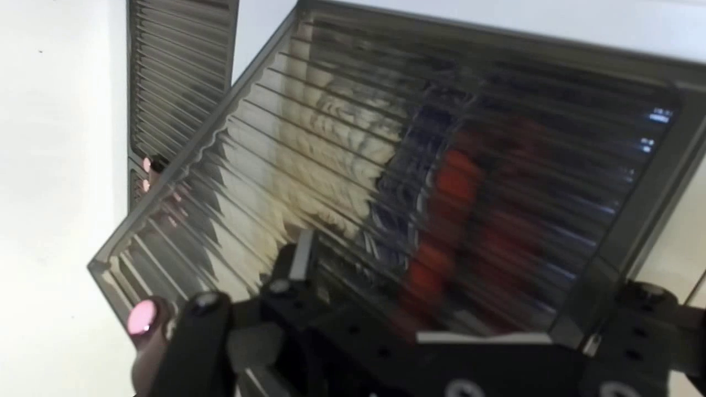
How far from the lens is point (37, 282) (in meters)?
0.503

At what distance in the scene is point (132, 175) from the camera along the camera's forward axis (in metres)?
0.490

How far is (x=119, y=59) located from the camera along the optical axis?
1.519ft

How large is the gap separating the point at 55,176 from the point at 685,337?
0.571 metres

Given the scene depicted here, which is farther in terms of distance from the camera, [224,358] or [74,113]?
[74,113]

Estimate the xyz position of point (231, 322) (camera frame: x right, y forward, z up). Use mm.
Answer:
(-31, 103, -32)

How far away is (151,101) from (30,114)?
0.431 ft

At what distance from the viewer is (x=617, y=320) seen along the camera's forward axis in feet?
0.311

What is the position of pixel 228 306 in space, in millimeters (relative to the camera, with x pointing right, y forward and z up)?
(-32, 105, -28)

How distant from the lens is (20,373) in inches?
21.01

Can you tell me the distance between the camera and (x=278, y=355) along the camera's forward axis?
115mm

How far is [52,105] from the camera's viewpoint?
17.43 inches

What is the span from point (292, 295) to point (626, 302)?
9.0 cm

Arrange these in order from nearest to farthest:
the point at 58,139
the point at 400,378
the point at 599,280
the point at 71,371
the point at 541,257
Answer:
the point at 400,378, the point at 599,280, the point at 541,257, the point at 58,139, the point at 71,371

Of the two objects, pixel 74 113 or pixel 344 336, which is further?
pixel 74 113

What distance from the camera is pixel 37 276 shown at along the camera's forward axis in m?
0.502

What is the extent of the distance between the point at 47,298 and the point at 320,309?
22.68 inches
